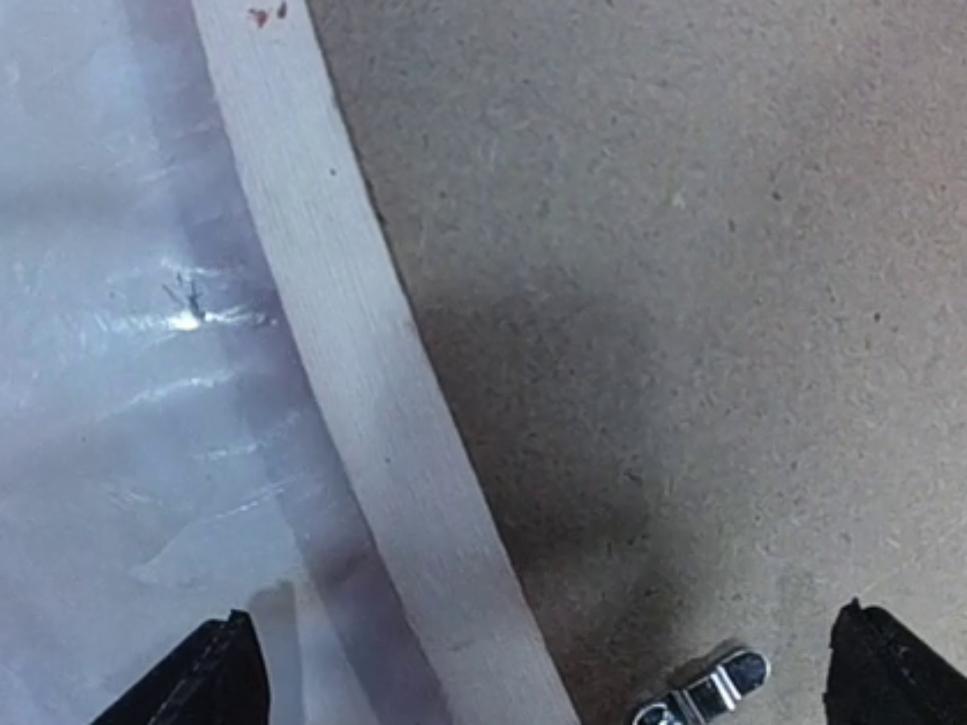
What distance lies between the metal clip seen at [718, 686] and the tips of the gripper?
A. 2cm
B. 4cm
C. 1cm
B

